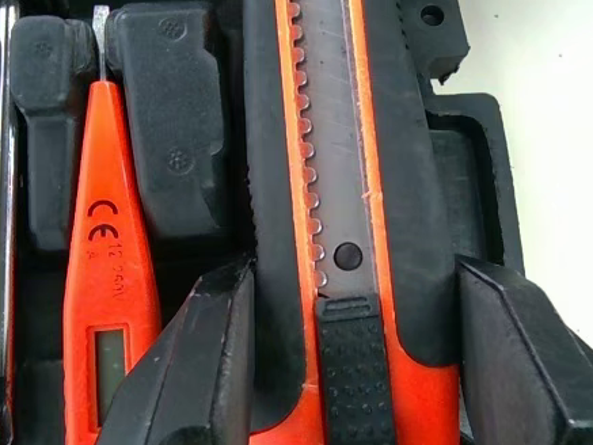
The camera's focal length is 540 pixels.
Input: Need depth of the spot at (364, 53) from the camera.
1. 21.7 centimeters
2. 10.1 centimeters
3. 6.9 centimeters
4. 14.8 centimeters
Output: 2
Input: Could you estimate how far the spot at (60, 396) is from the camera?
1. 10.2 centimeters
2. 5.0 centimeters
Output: 1
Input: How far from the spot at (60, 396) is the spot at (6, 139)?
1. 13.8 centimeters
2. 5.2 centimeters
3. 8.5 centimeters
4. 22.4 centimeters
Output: 2
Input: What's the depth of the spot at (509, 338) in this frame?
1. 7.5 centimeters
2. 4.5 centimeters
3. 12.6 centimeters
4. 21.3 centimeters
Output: 1
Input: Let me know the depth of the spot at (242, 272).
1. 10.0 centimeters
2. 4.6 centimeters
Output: 1
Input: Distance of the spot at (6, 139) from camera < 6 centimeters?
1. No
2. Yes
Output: 1
